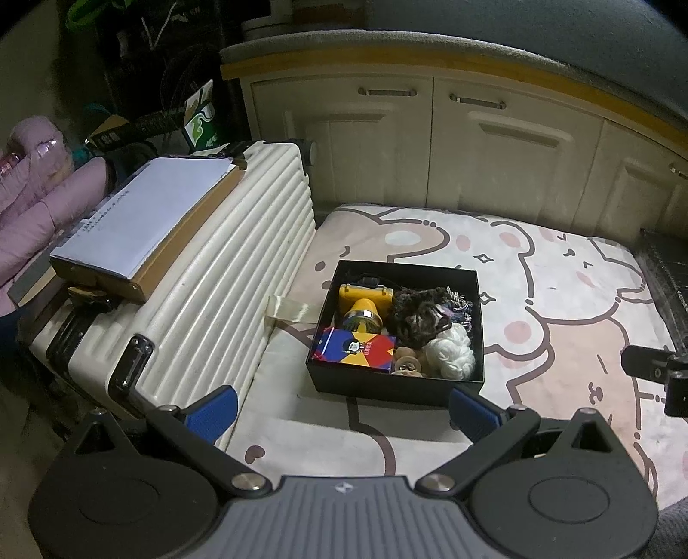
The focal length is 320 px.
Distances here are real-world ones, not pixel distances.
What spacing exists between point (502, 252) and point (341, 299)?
1.092 ft

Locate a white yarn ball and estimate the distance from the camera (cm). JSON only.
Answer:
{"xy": [452, 354], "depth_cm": 33.4}

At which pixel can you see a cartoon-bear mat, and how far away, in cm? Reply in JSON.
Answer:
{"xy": [559, 293], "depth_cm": 46.9}

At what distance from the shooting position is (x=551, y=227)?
1.964 ft

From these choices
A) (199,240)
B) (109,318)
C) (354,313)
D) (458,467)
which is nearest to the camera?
(458,467)

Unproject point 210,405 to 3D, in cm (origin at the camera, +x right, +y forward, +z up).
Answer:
(-5.2, 11.4, -3.5)

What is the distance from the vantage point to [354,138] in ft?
1.862

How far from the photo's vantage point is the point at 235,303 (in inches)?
14.81

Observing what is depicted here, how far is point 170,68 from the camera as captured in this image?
506 mm

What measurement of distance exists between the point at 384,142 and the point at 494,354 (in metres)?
0.442

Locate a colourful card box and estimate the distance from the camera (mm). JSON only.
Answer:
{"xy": [354, 353], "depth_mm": 372}

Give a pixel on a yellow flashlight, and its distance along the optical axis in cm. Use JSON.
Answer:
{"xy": [363, 308], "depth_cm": 41.6}

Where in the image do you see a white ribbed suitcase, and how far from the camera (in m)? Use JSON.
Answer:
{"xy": [224, 275], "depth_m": 0.344}

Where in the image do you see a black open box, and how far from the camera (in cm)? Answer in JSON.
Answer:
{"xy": [389, 389], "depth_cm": 36.1}

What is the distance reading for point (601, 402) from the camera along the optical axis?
33.4 cm

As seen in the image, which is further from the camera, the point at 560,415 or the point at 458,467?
the point at 560,415

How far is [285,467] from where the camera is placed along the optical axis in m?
0.343

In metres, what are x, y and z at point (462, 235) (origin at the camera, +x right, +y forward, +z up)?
(0.229, 0.575, 0.153)

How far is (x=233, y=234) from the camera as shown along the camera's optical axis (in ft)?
1.147

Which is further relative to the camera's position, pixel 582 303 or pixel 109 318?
pixel 582 303

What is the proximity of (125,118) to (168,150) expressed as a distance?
0.263 metres

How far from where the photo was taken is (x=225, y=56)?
426 millimetres

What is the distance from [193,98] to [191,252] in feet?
1.253
